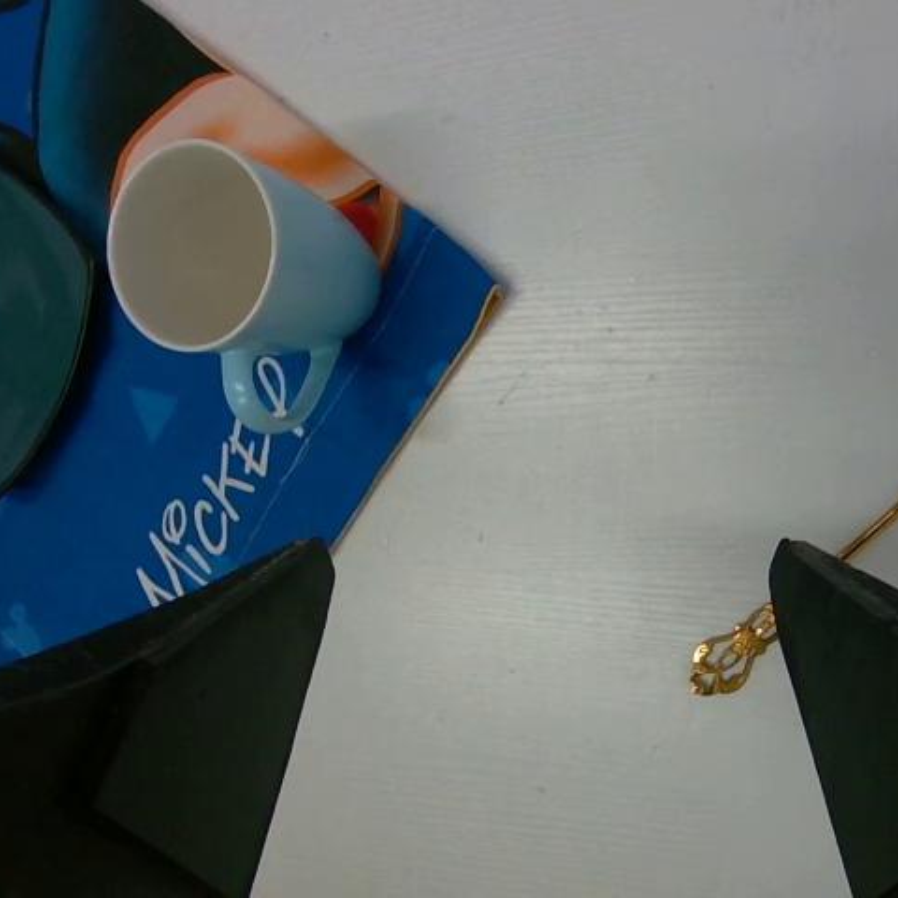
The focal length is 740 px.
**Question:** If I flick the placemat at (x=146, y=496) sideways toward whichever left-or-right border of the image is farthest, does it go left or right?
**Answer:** Right

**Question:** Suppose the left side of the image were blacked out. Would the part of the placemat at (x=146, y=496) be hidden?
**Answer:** Yes

